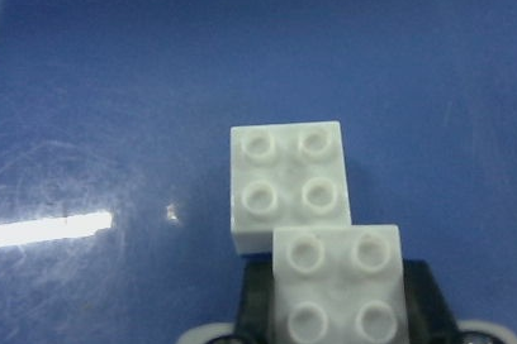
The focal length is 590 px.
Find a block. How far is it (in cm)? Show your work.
Position in the image: (288, 173)
Opposite edges: (231, 190), (346, 184)
Size in pixels = √((346 - 231)² + (190 - 184)²) = 115 px
Actual size ≈ 3.1 cm
Distance from the camera = focal length × actual size / size in pixels = 590 × 3.1 / 115 = 15.9 cm
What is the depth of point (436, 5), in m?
0.220
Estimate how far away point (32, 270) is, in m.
0.169
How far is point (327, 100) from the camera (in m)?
0.199
